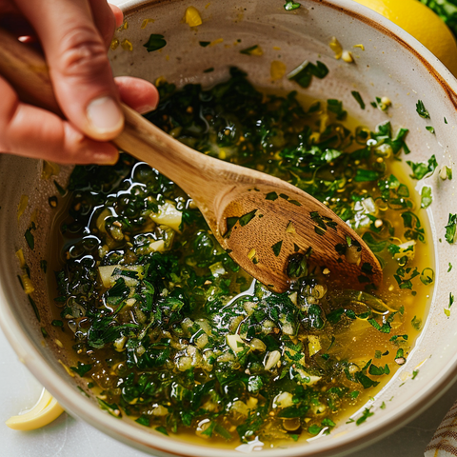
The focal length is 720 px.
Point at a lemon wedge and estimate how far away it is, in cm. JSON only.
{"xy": [37, 414], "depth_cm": 31.0}
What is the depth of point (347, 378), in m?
0.309
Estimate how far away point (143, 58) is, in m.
0.344
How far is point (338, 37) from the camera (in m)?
0.335
